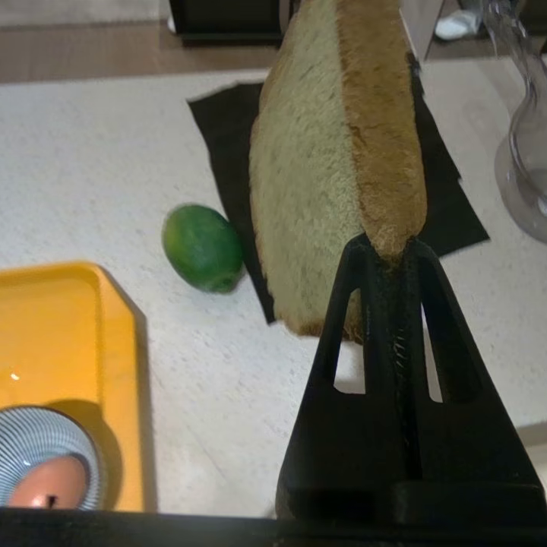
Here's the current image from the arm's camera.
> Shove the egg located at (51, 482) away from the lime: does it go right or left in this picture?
left
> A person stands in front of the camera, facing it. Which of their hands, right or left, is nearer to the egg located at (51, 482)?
right
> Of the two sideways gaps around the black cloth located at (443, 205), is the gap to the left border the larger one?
yes
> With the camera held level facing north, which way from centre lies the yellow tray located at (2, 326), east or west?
west
